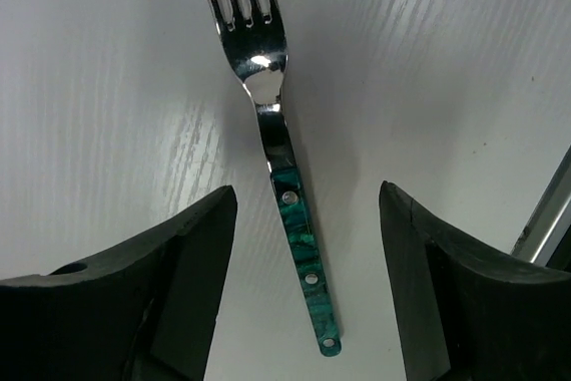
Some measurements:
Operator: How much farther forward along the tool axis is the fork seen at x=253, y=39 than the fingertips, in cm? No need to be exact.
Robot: The fork seen at x=253, y=39 is 4 cm ahead.
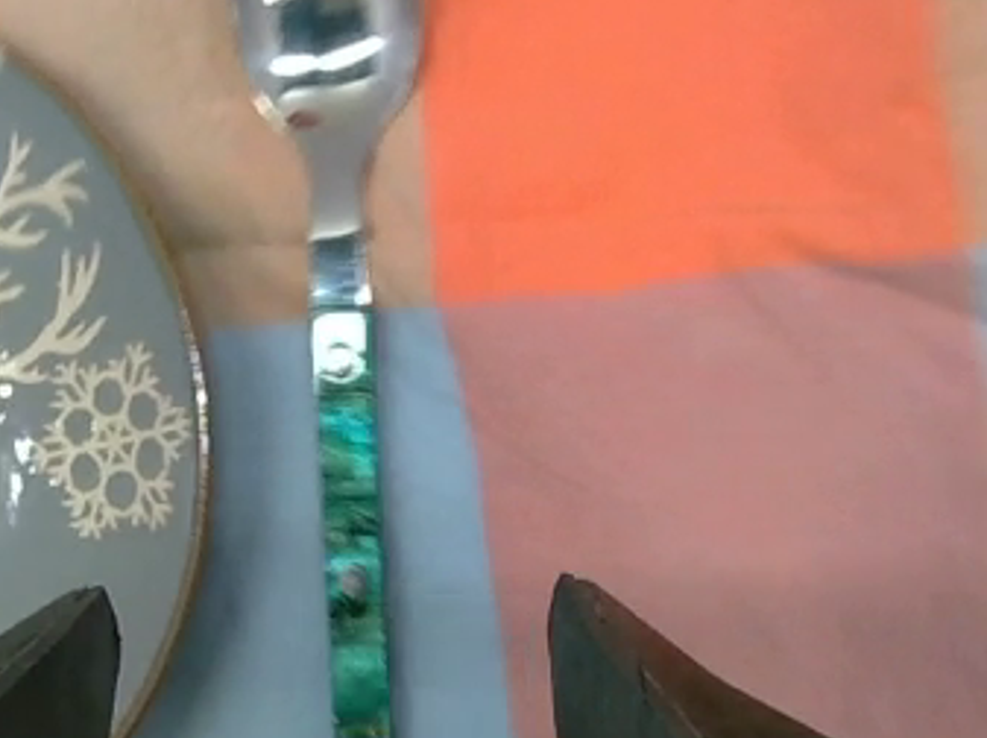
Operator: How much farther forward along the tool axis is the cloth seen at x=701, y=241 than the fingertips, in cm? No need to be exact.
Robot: The cloth seen at x=701, y=241 is 10 cm ahead.
